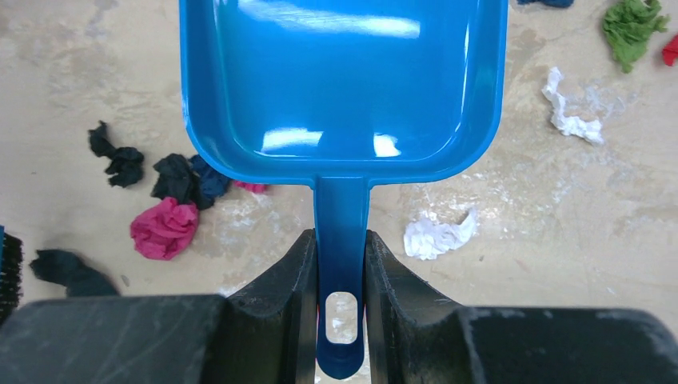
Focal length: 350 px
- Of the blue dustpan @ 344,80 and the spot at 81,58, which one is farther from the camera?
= spot at 81,58
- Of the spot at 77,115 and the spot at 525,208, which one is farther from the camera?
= spot at 77,115
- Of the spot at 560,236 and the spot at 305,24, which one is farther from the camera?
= spot at 560,236
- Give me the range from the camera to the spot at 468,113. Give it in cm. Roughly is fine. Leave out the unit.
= 14
